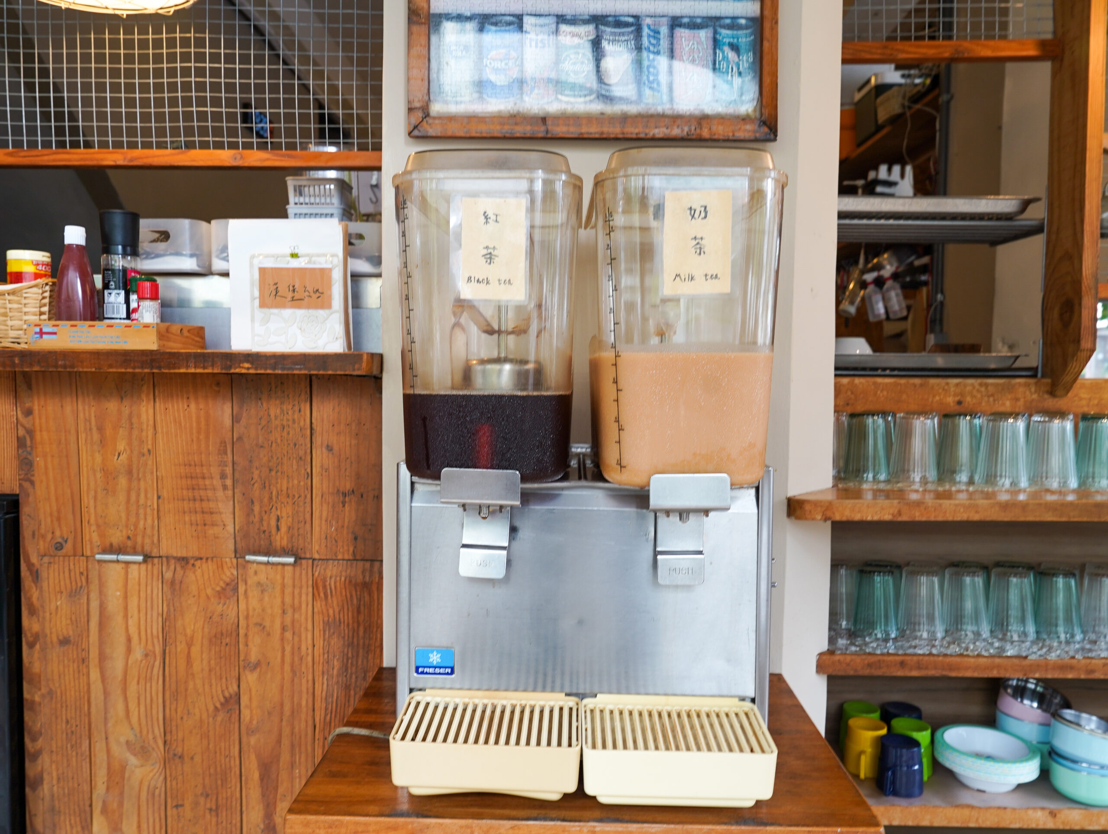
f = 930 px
For the double tank drink dispenser seen at (607, 522), the width is 0.405m.
For the beverage dispenser seen at (685, 311), the width is 0.181m.
Of the cream colored drip tray seen at (676, 751) and the beverage dispenser seen at (685, 311), the one you would call bigger is the beverage dispenser.
The span of the double tank drink dispenser seen at (607, 522) along its longest direction is 0.691m.
The direct distance between the beverage dispenser seen at (685, 311) and the cream colored drip tray seen at (676, 751) works out to 0.458m.
Comparing the stainless steel tray seen at (932, 208) and the beverage dispenser seen at (685, 311), the smaller distance from the camera belongs to the beverage dispenser.
